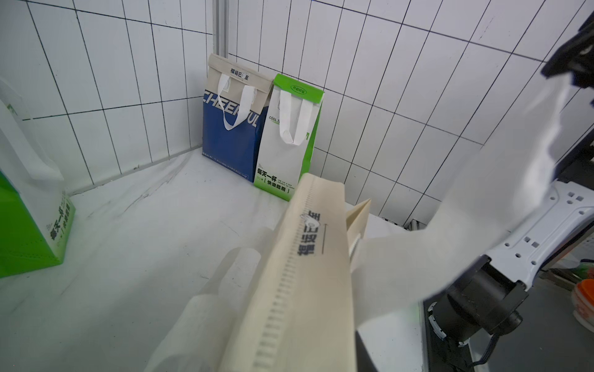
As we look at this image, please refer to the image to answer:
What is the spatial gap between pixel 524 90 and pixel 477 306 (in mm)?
426

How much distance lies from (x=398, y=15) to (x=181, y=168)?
620 mm

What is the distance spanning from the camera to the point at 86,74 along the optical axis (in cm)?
40.1

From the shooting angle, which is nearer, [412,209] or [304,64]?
[304,64]

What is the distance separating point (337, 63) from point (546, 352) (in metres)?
0.729

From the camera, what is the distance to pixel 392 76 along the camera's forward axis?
50.5 cm

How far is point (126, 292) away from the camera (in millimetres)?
299

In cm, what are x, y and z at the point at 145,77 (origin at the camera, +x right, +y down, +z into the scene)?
(-38.5, -24.3, 49.5)

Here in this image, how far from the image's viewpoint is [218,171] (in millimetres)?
578

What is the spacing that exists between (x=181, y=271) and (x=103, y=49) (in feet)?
1.427

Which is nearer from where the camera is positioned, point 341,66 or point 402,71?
point 402,71

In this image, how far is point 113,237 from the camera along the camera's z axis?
0.357m

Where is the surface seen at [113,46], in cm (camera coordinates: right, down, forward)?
(-39.3, -26.6, 42.2)

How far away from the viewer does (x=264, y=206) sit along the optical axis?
51.8 centimetres

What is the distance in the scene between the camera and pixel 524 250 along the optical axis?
31.0cm

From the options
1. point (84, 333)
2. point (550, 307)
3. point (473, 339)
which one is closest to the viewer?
point (84, 333)

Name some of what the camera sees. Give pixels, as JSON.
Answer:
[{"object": "white handle strap", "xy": [450, 225]}]

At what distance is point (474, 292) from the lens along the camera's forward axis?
0.309 meters
